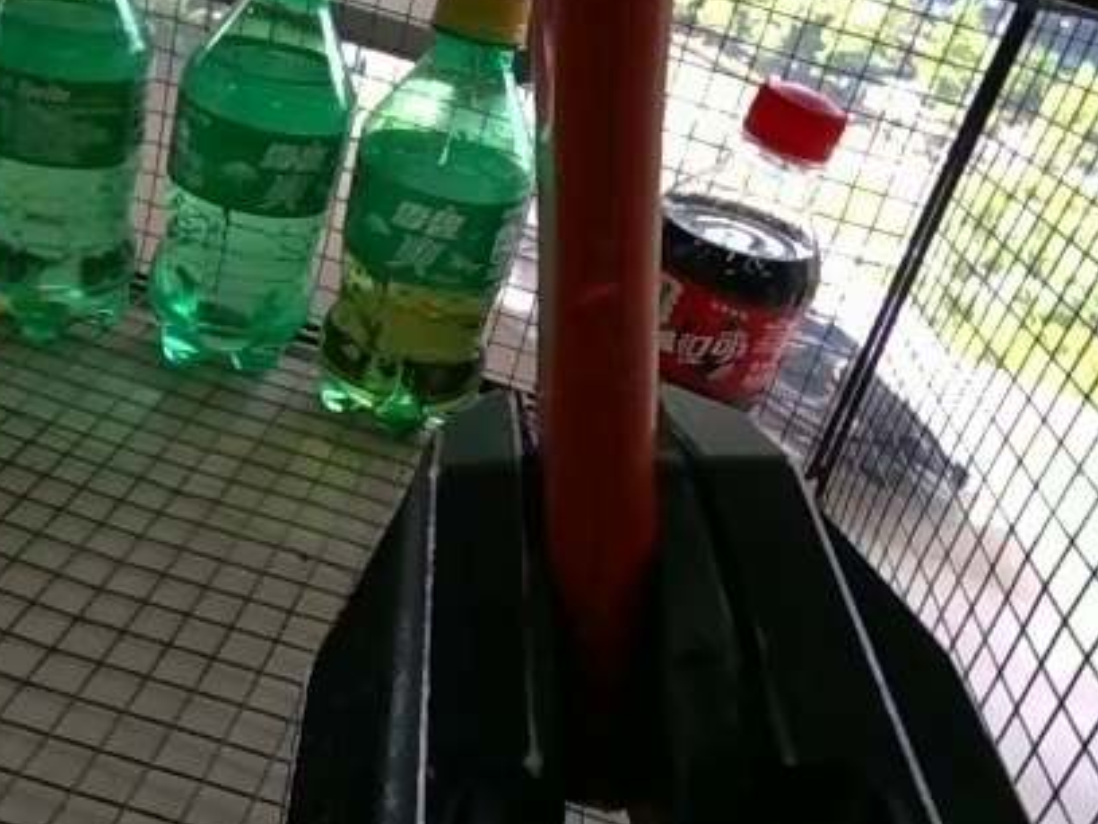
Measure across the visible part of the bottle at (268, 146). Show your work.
True size ≈ 5.5 cm
Edges: (176, 131), (341, 158)
Size in the image = √((341 − 176)² + (158 − 131)²) = 167 px
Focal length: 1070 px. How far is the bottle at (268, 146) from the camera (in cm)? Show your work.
Distance from the camera = focal length × true size / size in the image = 1070 × 5.5 / 167 = 35.2 cm
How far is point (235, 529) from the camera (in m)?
0.323
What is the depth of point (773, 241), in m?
0.325
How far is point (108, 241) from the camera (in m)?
0.372
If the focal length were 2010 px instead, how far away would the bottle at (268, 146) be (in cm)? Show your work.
Distance from the camera = focal length × true size / size in the image = 2010 × 5.5 / 167 = 66.2 cm
